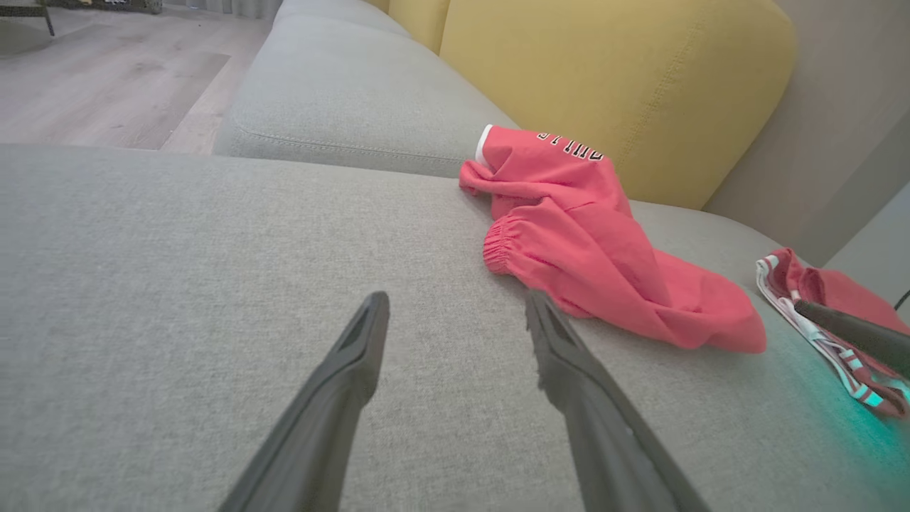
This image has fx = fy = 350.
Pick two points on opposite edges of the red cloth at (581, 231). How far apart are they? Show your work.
True size ≈ 26.1 cm
Edge pixels: (462, 167), (763, 330)
Apparent size = √((763 − 462)² + (330 − 167)²) = 342 px
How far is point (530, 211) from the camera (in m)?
0.233
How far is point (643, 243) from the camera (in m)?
0.213
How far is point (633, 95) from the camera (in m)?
0.549
